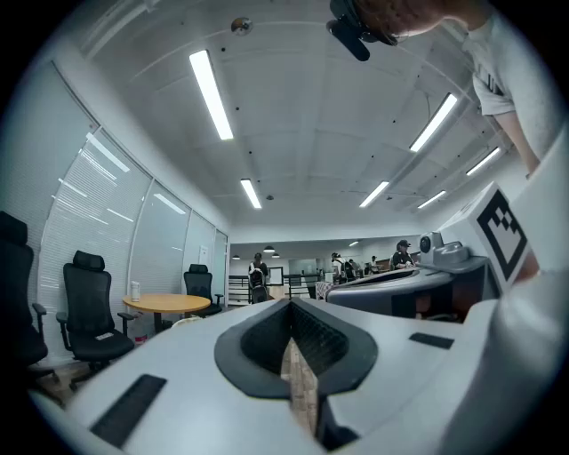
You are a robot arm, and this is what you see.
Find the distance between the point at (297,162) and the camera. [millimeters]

roughly 3202 millimeters

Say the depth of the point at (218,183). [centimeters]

roughly 358.5 centimeters

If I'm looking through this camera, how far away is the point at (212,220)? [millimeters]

roughly 3421 millimeters

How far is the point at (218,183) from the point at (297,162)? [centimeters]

roughly 233.1 centimeters

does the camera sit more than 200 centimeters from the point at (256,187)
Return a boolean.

true

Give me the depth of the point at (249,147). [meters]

roughly 2.689 meters

